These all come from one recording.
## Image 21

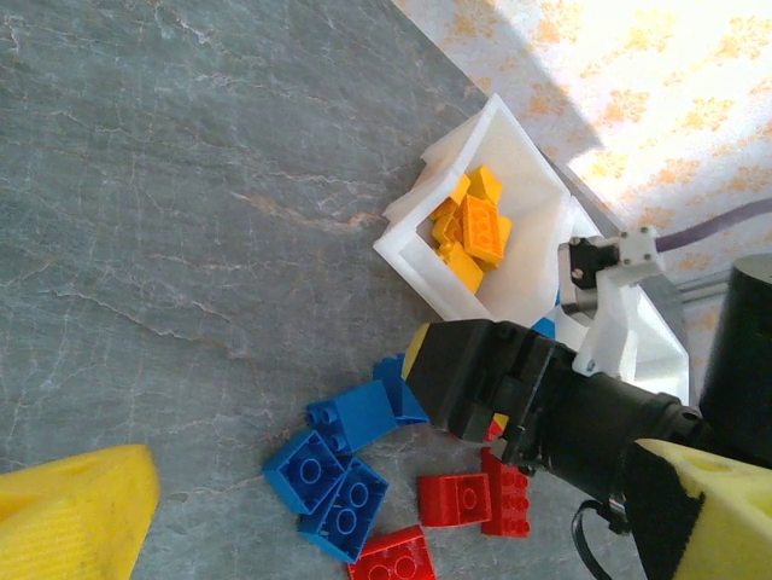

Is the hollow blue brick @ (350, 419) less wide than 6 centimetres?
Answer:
yes
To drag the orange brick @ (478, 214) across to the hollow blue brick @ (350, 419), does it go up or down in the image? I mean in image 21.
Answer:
down
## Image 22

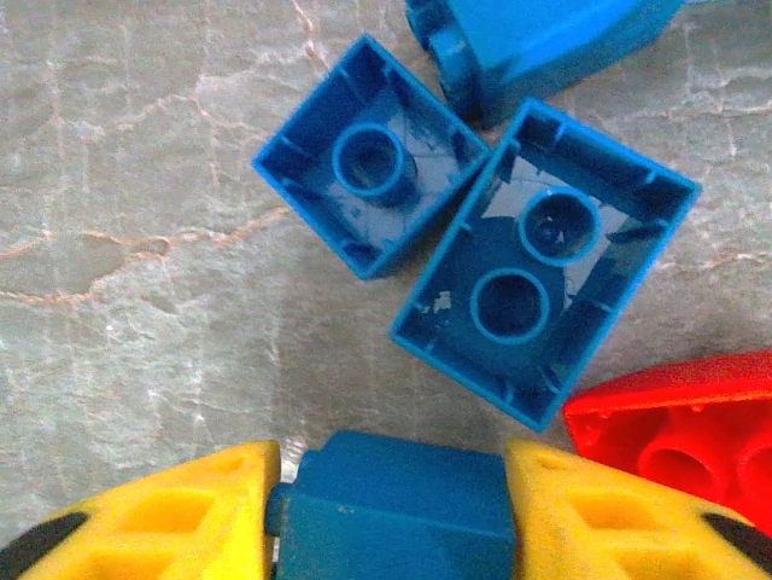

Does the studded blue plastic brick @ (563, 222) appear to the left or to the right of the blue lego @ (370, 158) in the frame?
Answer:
right
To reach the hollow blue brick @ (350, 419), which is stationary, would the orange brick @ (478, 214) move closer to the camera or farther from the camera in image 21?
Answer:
closer
